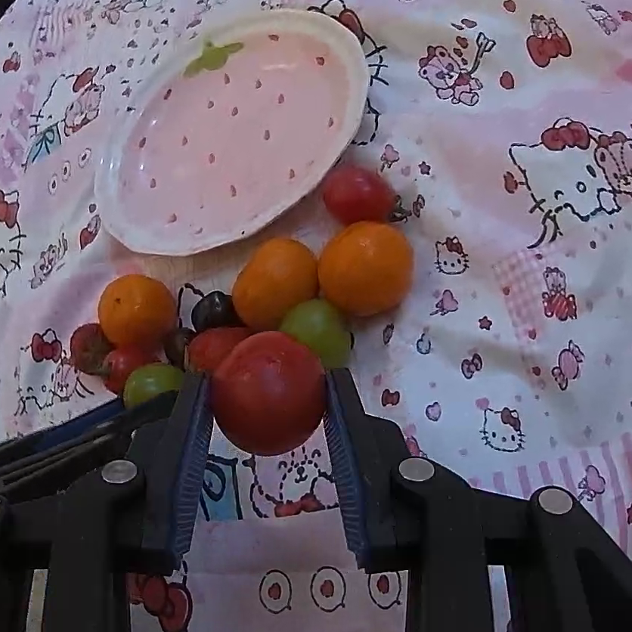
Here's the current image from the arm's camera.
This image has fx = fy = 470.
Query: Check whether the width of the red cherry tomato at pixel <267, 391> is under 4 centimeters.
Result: Yes.
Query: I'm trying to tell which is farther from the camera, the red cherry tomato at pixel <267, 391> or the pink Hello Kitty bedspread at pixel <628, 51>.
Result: The pink Hello Kitty bedspread.
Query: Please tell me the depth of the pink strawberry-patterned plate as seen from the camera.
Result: 30.8 centimeters.
